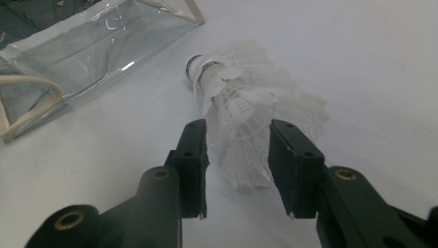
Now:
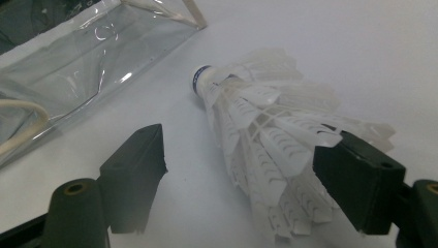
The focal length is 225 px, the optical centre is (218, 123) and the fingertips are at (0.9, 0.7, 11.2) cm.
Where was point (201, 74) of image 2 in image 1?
[193, 62]
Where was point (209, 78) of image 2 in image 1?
[198, 64]
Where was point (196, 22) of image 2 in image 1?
[195, 18]
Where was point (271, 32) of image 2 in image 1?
[260, 30]
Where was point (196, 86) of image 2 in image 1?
[189, 71]
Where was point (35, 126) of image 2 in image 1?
[51, 101]
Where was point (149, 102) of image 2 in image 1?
[149, 85]
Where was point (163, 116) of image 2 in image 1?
[161, 97]
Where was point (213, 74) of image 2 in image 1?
[202, 61]
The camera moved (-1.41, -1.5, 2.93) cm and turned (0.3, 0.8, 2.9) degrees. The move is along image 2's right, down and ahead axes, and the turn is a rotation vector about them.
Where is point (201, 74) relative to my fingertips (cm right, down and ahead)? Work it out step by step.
In image 1: (193, 62)
Lens distortion: small
Corrected for the turn = (193, 62) rotated by (-0.3, -0.8, -2.9) degrees = (187, 65)
Parallax in x = 187 - 201 = -14 px
Pixels from centre = 187 - 218 = -31 px
Depth = (focal length · move right - pixels from centre · move ahead) / parallax = (225 · (-1.41) - (-31) · 2.93) / (-14) = (-317.25 - (-90.83)) / (-14) = -226.42 / (-14) = 16.2 cm
Right of the camera = (x - centre x) · depth / focal length = (201 - 218) · 16.2 / 225 = -1.2 cm
Down from the camera = (y - centre y) · depth / focal length = (74 - 123) · 16.2 / 225 = -3.5 cm
Offset = (right, down, depth) - fingertips = (-1.2, -3.5, 16.2) - (0.9, 0.7, 11.2) = (-2.1, -4.2, 5.0) cm
Would the fingertips close on that exact spot? no
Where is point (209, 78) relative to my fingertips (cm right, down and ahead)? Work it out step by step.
In image 1: (198, 64)
Lens distortion: small
Corrected for the turn = (198, 64) rotated by (-0.3, -0.8, -2.9) degrees = (192, 66)
Parallax in x = 192 - 209 = -17 px
Pixels from centre = 192 - 218 = -26 px
Depth = (focal length · move right - pixels from centre · move ahead) / parallax = (225 · (-1.41) - (-26) · 2.93) / (-17) = (-317.25 - (-76.18)) / (-17) = -241.07 / (-17) = 14.2 cm
Right of the camera = (x - centre x) · depth / focal length = (209 - 218) · 14.2 / 225 = -0.6 cm
Down from the camera = (y - centre y) · depth / focal length = (78 - 123) · 14.2 / 225 = -2.8 cm
Offset = (right, down, depth) - fingertips = (-0.6, -2.8, 14.2) - (0.9, 0.7, 11.2) = (-1.5, -3.5, 3.0) cm
Would the fingertips close on that exact spot? no
